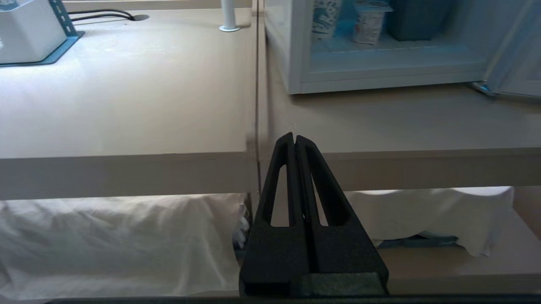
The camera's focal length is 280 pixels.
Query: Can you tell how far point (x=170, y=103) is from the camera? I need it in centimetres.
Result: It's roughly 47.5 centimetres from the lens.
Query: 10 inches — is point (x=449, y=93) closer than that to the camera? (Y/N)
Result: N.
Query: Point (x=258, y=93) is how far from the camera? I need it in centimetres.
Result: 45.2 centimetres from the camera.
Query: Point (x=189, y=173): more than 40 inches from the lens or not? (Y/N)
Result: N.
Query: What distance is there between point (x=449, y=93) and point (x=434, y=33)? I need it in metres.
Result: Straight line: 0.123 metres.
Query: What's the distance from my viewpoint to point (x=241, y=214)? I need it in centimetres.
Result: Its depth is about 71.1 centimetres.
